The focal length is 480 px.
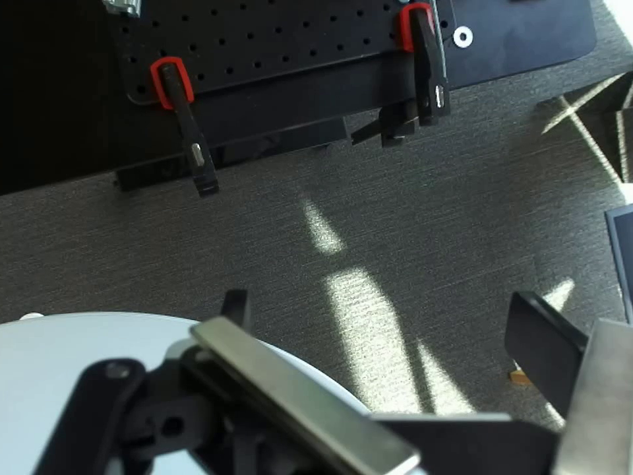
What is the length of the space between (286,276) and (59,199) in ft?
1.995

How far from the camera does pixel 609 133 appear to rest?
1.468 m

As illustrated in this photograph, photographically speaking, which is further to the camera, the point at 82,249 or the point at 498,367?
the point at 498,367

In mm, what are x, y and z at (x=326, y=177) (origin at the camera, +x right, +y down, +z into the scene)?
(26, -161, 1313)

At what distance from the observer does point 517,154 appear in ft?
4.667

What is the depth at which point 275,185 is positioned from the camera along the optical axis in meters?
1.286

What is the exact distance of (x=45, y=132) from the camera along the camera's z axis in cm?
39.7

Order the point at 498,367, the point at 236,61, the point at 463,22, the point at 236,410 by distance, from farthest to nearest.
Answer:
1. the point at 498,367
2. the point at 463,22
3. the point at 236,61
4. the point at 236,410

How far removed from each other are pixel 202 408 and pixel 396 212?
50.34 inches

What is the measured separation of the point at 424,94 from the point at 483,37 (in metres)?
0.104

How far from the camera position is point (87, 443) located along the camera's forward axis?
79 mm

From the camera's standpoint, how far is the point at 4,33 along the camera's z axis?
388 mm

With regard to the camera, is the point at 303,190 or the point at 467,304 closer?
the point at 303,190

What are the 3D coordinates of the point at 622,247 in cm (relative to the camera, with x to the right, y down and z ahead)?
(91.9, 2.9, 151.1)

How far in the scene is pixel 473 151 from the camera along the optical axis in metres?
1.396

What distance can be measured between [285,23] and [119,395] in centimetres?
39.6

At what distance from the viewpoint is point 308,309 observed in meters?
1.314

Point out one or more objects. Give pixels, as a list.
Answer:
- round white table (30,382)
